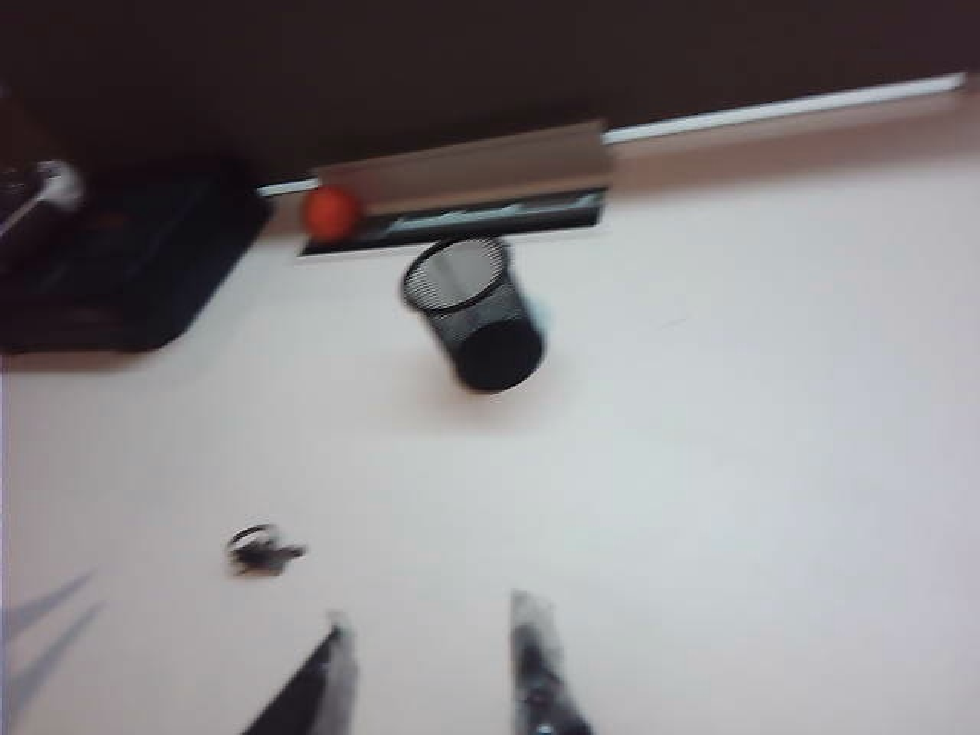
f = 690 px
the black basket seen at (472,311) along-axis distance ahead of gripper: 39 cm.
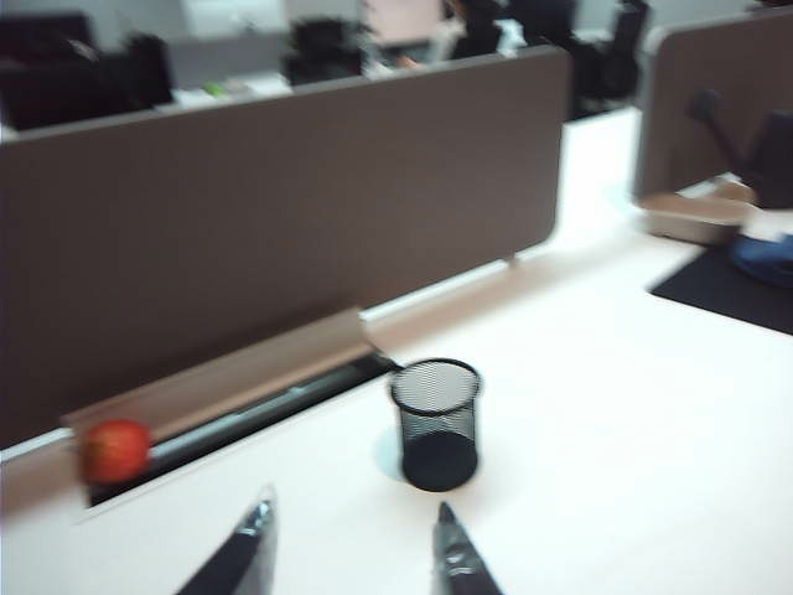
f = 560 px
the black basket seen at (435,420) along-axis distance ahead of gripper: 32 cm.
